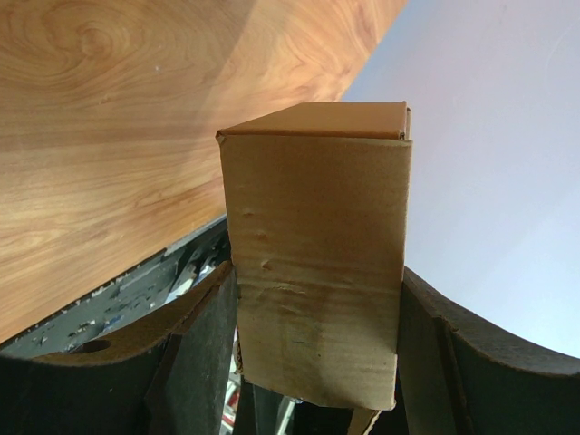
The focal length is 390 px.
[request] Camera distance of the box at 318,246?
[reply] Approximately 0.123 m.
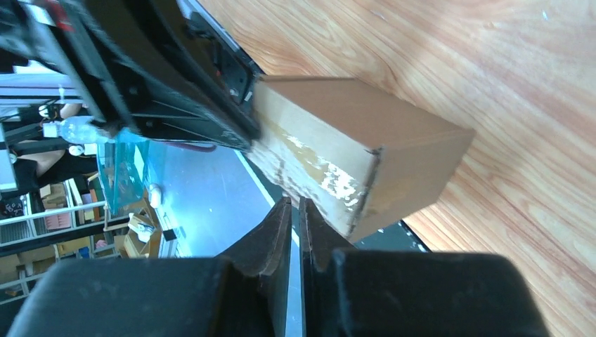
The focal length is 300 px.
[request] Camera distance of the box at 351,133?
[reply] Approximately 0.153 m.
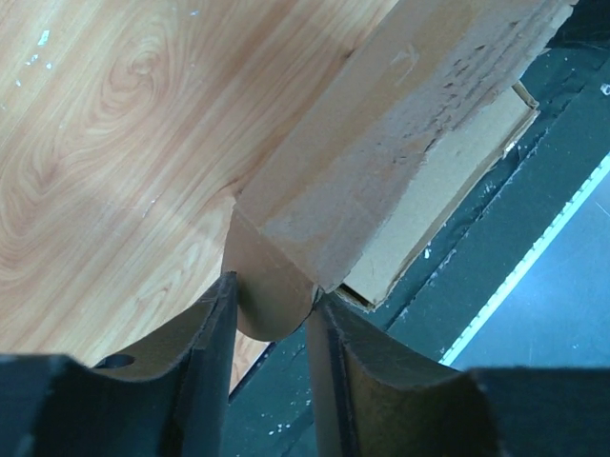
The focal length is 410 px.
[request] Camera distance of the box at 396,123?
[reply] Approximately 0.124 m.
